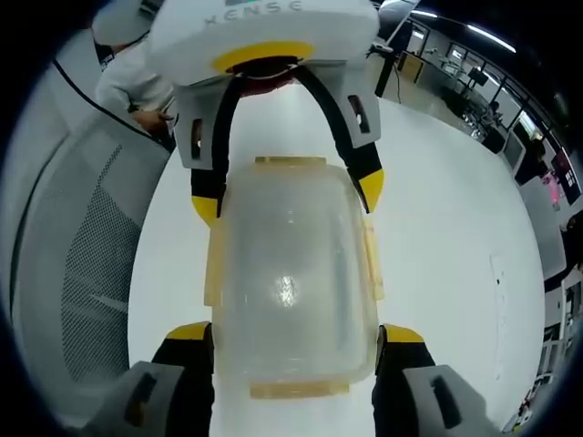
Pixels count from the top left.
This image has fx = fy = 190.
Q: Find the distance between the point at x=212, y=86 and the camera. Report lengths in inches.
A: Roughly 3.0in.
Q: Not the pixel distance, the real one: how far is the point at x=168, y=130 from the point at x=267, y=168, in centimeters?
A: Roughly 62.6cm.
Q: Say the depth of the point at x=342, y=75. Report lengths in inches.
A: It's about 2.9in away.
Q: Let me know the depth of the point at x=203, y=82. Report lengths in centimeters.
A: The depth is 7.1cm.
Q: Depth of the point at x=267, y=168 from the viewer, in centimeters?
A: 19.2cm from the camera.
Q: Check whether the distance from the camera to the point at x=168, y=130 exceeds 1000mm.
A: No
